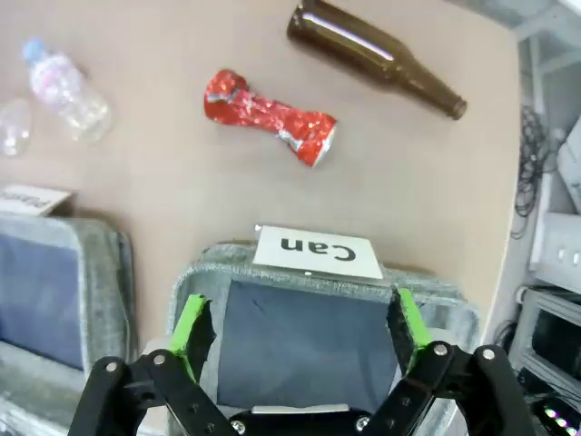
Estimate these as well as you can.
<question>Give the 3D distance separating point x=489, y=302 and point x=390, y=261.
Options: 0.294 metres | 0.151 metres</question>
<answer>0.151 metres</answer>
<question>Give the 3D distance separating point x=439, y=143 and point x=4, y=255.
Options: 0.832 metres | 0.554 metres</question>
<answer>0.554 metres</answer>
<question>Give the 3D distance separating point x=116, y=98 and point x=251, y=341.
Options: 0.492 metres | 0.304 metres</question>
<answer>0.304 metres</answer>
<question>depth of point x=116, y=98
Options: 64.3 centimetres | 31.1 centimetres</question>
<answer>31.1 centimetres</answer>
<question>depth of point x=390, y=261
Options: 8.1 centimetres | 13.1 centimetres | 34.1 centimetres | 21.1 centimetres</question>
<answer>34.1 centimetres</answer>
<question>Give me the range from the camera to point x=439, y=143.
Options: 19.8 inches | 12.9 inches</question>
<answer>12.9 inches</answer>
